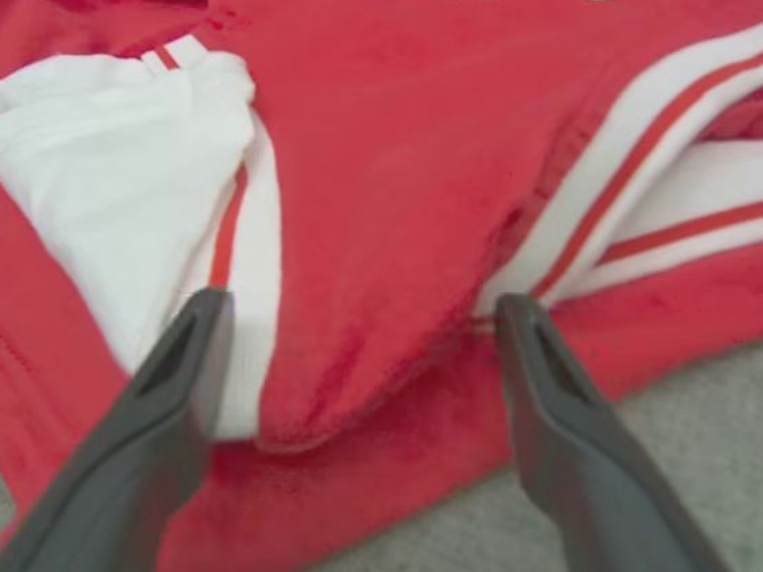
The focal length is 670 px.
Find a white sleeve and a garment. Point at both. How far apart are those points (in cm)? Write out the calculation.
White sleeve: pixel (115, 159), depth ≈ 16.6 cm
Garment: pixel (456, 90), depth ≈ 16.2 cm
Gap in the image plane ≈ 8.6 cm
Depth gap = 16.6 - 16.2 = 0.4 cm
Straight-line distance = √(gap in the image plane² + depth gap²) = √(8.6² + 0.4²) = 8.6 cm
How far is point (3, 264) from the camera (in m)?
0.171
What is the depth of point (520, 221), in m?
0.116
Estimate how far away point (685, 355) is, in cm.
11.6
